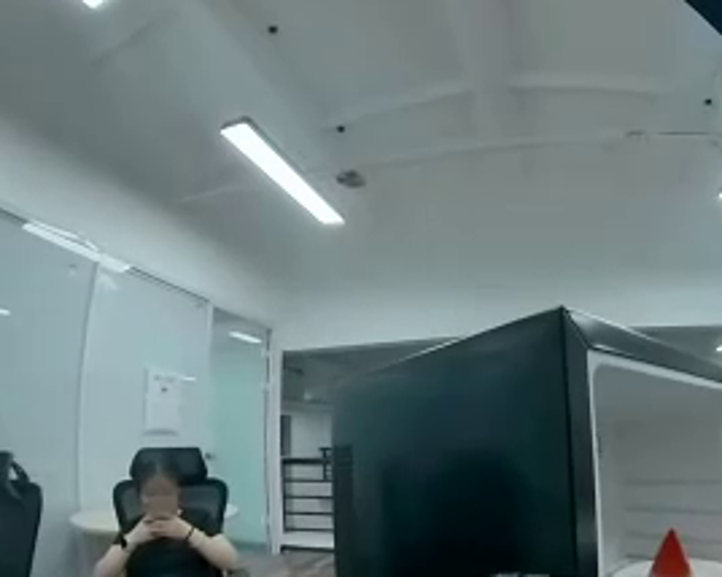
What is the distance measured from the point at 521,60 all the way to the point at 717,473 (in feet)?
10.138

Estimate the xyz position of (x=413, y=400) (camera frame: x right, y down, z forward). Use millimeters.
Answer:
(38, 86, 312)

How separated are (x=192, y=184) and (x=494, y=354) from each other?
4.003 metres

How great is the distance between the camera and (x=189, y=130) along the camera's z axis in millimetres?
3474

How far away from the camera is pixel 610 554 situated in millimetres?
423

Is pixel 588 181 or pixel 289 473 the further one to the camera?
pixel 289 473

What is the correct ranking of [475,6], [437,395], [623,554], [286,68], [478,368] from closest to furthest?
[478,368] → [437,395] → [623,554] → [475,6] → [286,68]

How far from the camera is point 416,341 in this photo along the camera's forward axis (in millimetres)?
3804

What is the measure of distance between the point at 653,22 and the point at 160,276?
3.925m

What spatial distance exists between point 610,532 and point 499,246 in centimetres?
349.6

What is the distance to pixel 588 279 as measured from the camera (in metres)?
3.260

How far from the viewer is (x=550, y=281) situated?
3402 millimetres

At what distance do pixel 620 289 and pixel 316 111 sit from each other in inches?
118.22

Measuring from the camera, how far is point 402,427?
0.318 metres

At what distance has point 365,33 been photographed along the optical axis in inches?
108.53

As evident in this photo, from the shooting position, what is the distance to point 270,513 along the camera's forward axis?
3.979m

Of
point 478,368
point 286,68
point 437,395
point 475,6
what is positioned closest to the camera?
point 478,368

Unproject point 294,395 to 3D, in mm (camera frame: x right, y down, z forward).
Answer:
(-768, 1157, 4658)

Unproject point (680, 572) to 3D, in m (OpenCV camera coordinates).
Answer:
(0.312, 0.293, 0.264)

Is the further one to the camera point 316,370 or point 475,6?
point 316,370

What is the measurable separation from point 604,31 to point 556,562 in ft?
10.436

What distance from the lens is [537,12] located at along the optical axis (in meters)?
2.321

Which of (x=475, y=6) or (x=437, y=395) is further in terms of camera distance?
(x=475, y=6)
